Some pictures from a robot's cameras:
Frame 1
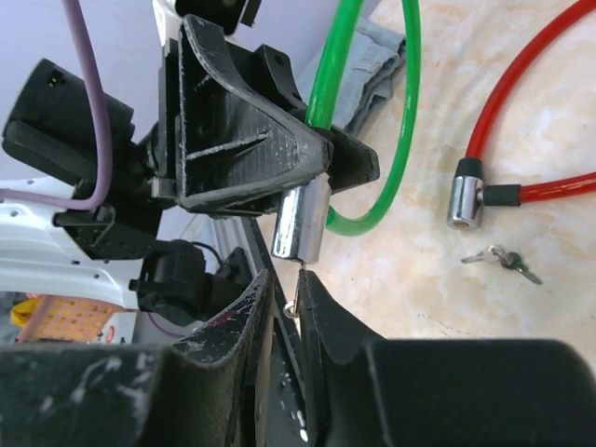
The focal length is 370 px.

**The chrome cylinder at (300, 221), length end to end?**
3.1 cm

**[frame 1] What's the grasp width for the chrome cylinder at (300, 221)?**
2.0 cm

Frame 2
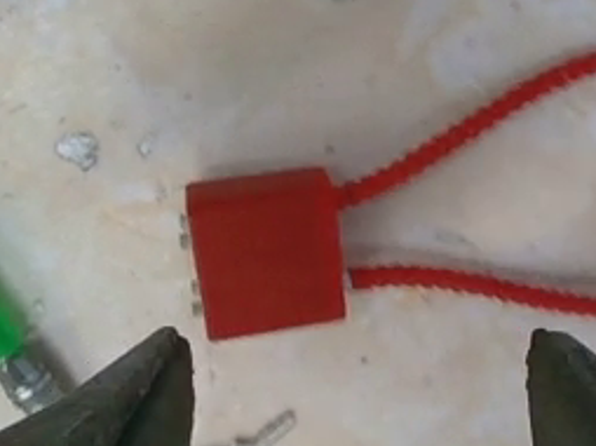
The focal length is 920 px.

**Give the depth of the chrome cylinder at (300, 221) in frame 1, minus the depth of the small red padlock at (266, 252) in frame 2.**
-3.6 cm

